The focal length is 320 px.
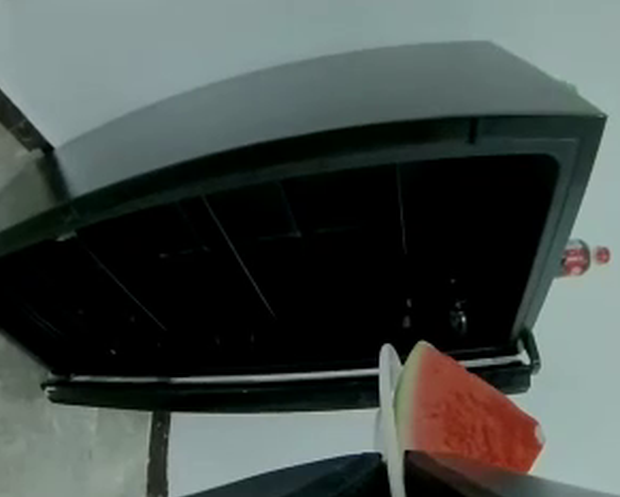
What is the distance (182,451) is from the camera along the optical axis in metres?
0.94

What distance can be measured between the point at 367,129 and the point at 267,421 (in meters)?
0.90

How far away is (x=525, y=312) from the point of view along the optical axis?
14.03 inches

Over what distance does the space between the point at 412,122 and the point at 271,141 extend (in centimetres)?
11.1

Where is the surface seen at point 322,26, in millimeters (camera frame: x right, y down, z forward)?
(5, -351, 475)

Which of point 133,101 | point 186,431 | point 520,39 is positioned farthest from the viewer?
point 186,431

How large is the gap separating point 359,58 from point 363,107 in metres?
0.23

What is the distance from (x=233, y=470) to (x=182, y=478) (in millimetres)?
205

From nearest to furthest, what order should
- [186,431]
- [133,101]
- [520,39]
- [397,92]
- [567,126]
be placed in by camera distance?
[567,126], [397,92], [520,39], [133,101], [186,431]

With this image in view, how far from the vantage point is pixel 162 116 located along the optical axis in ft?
1.56

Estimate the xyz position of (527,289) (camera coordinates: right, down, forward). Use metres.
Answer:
(0.258, 0.044, 0.326)

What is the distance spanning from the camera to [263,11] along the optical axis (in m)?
0.47

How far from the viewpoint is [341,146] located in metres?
0.26

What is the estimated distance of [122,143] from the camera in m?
0.43

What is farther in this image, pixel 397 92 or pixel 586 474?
pixel 586 474

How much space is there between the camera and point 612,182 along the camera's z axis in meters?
0.53

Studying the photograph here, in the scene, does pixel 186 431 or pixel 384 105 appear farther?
pixel 186 431

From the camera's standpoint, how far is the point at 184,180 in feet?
0.98

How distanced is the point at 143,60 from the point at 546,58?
0.70 metres

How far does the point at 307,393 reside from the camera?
1.638ft

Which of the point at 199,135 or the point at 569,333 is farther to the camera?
the point at 569,333

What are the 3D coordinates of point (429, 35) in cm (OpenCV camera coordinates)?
(16.9, -34.5, 44.7)

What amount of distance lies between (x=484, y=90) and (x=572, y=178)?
0.11 m
